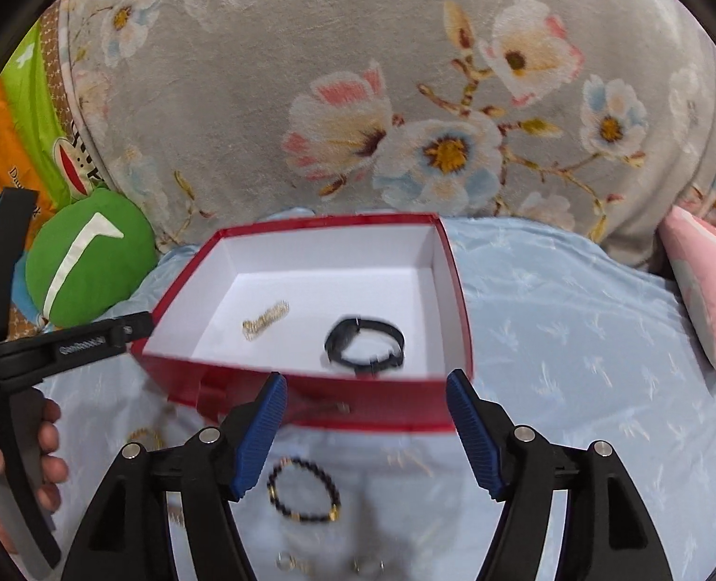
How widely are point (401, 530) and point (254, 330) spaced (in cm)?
28.4

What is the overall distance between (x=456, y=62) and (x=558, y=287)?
14.12 inches

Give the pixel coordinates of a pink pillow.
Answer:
(704, 280)

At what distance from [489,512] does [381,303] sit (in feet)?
0.902

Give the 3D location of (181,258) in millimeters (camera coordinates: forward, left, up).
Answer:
(538, 374, 72)

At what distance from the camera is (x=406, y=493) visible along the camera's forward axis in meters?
0.195

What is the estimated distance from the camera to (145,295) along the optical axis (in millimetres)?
461

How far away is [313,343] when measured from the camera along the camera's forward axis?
336 mm

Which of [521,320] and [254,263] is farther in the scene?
[254,263]

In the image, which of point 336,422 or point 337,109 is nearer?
point 336,422

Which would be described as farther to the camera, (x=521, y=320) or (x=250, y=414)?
(x=521, y=320)

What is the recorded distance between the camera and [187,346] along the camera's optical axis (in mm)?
329

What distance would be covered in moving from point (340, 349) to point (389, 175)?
30.1 centimetres

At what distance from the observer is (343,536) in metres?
0.169

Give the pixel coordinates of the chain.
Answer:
(266, 320)

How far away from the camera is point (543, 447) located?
0.198ft

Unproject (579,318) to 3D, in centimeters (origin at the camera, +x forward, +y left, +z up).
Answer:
(33.0, -31.7, -3.7)

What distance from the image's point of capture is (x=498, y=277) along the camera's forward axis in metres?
0.394

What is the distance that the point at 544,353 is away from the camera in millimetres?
297

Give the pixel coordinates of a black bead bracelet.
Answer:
(304, 489)
